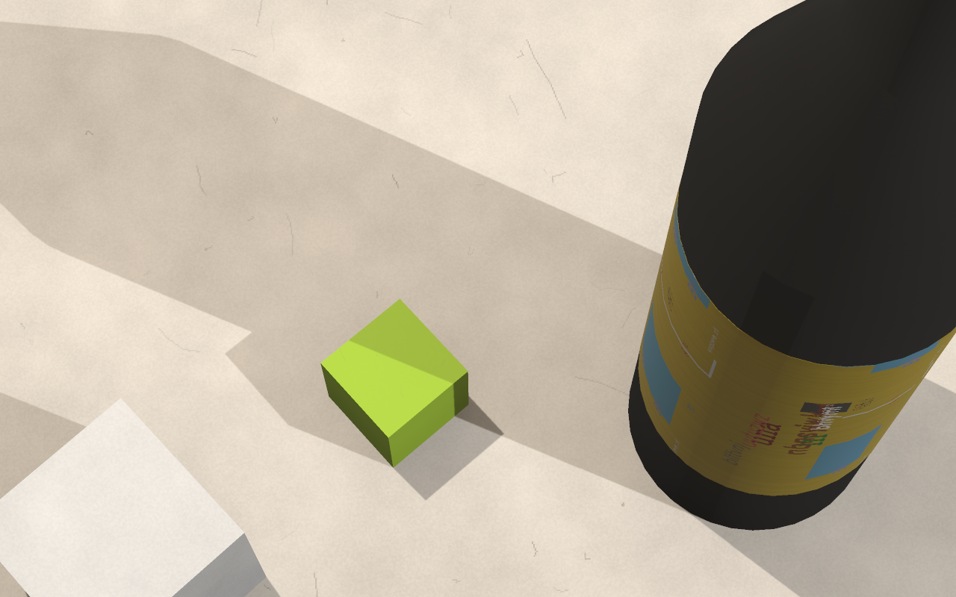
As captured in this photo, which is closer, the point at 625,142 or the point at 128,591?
the point at 128,591

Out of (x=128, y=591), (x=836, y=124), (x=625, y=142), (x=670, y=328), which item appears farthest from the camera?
(x=625, y=142)

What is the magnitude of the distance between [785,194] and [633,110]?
0.792ft

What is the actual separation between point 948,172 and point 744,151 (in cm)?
4.3

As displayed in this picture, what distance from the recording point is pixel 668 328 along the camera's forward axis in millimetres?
455

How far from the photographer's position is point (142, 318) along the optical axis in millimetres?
570

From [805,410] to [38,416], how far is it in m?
0.252

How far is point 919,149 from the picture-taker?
0.340 meters

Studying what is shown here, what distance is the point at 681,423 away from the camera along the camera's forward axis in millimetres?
487

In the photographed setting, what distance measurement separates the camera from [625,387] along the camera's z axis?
0.561m

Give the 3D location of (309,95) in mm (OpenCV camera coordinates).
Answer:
(-57, -69, 600)

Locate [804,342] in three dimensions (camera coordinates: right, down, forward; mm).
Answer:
(73, 10, 395)

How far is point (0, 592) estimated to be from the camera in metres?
0.536

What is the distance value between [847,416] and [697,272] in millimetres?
62

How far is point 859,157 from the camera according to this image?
13.57 inches

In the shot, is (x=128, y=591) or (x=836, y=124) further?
(x=128, y=591)

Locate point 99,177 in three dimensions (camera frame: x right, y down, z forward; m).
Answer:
(-0.126, -0.041, 0.589)

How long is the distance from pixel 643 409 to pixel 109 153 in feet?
0.669

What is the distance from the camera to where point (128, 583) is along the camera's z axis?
1.582 ft

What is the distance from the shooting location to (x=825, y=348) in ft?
1.295

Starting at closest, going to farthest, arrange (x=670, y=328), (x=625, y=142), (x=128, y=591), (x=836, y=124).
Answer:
1. (x=836, y=124)
2. (x=670, y=328)
3. (x=128, y=591)
4. (x=625, y=142)

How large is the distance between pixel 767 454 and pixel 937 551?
0.332 ft

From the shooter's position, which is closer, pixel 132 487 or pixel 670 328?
pixel 670 328
